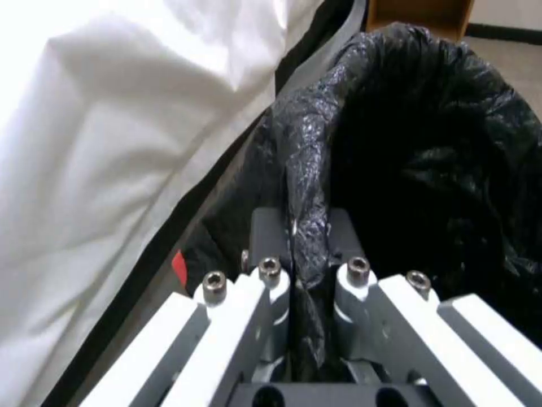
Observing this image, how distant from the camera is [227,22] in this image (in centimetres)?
32.3

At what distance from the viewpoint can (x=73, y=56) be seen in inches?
7.01

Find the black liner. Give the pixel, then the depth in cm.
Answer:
(307, 226), 9.7 cm

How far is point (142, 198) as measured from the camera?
0.898 ft

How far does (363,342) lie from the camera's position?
8.7 cm

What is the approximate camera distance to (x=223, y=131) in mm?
384

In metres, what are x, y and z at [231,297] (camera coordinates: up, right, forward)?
(-0.020, -0.011, 0.080)

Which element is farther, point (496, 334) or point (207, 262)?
point (207, 262)

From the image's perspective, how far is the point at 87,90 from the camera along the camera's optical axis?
0.19 m

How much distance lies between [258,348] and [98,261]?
0.703 feet

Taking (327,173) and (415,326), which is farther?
(327,173)

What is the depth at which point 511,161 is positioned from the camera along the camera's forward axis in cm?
17.5

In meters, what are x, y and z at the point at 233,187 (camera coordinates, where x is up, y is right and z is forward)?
(0.007, -0.022, 0.156)

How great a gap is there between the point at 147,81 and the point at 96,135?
55 millimetres

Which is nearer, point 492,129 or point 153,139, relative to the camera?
point 492,129

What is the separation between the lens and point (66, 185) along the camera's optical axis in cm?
19.4

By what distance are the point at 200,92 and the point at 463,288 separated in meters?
0.28

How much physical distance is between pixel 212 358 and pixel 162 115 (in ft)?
0.79
